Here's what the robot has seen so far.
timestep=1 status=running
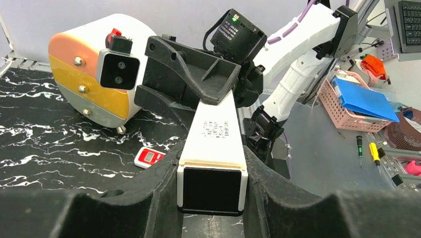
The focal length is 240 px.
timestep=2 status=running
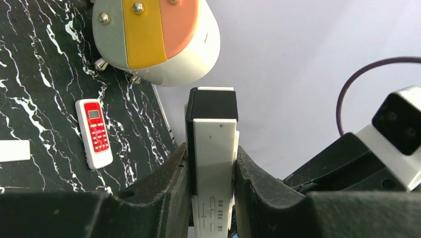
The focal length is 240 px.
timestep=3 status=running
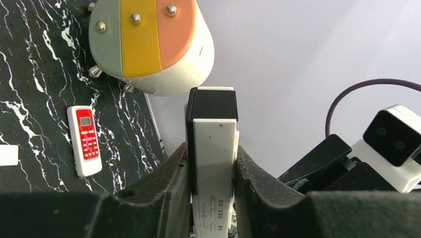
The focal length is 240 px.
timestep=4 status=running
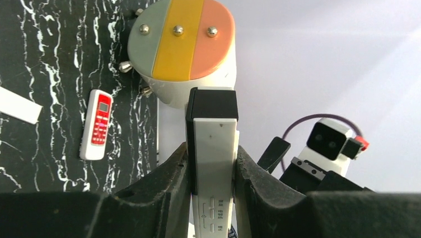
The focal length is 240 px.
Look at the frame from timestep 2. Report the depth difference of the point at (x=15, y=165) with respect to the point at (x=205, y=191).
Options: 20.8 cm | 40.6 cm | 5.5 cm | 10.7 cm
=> 20.8 cm
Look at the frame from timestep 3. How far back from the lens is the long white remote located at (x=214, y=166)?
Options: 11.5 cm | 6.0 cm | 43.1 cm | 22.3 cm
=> 11.5 cm
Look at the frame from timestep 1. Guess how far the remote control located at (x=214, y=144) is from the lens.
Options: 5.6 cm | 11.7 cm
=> 11.7 cm
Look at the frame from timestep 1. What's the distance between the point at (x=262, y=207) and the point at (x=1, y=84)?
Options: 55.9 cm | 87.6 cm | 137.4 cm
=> 87.6 cm
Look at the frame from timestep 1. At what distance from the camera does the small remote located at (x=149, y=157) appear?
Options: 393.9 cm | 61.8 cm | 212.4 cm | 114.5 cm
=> 61.8 cm
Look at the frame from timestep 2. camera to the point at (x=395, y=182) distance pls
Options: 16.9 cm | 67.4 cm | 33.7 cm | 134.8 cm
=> 16.9 cm
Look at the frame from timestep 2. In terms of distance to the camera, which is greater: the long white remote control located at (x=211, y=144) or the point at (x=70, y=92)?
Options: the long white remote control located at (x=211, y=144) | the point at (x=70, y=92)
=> the point at (x=70, y=92)
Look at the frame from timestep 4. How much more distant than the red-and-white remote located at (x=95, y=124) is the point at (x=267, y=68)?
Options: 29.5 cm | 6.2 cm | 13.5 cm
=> 29.5 cm
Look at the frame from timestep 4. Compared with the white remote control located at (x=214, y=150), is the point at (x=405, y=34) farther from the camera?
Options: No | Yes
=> Yes
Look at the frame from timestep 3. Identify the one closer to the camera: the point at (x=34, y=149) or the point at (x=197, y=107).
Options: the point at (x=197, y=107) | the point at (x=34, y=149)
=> the point at (x=197, y=107)
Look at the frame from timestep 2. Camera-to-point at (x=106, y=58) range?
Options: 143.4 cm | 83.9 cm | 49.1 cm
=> 49.1 cm
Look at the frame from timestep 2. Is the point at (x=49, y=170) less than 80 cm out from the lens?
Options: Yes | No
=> Yes
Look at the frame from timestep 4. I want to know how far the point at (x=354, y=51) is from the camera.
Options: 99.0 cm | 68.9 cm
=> 68.9 cm
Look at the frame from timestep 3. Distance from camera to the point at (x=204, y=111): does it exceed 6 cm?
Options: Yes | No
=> Yes
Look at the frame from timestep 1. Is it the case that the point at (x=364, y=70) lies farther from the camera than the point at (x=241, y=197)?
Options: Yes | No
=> Yes
